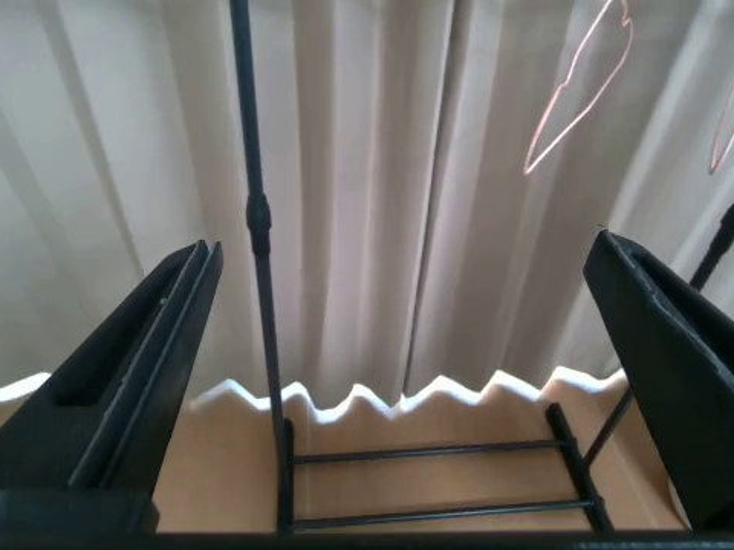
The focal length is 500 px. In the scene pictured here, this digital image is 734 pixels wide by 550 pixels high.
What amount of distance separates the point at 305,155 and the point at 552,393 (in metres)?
1.052

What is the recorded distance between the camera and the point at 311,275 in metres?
1.145

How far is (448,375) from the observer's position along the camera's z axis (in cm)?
146.7

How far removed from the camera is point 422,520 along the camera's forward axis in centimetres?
120.4

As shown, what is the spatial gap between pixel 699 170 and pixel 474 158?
489 mm

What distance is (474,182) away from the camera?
1038mm

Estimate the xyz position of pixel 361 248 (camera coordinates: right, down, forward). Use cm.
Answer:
(-1.1, -6.0, 113.0)

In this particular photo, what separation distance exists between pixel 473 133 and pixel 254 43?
0.421 metres

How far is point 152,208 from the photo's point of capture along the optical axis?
39.98 inches

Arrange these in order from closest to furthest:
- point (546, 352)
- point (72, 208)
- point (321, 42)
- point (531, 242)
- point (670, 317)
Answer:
point (670, 317) < point (321, 42) < point (72, 208) < point (531, 242) < point (546, 352)

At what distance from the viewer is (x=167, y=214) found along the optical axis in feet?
3.366

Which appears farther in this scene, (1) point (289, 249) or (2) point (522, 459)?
(2) point (522, 459)

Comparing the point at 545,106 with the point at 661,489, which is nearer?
the point at 545,106

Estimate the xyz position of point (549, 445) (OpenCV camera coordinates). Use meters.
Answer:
(0.500, 0.467, 1.359)

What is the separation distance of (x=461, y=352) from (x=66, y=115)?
106.5 cm

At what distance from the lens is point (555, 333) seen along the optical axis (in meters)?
1.335

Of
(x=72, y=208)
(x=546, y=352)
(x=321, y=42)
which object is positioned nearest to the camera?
(x=321, y=42)

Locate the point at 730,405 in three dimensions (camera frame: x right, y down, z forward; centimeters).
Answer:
(10.1, 3.6, 13.7)

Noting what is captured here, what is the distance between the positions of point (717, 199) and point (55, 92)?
1.326 meters

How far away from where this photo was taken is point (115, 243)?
1074mm

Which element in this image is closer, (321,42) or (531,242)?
(321,42)

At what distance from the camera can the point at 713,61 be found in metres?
0.920

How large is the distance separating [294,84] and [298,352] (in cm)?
71.6
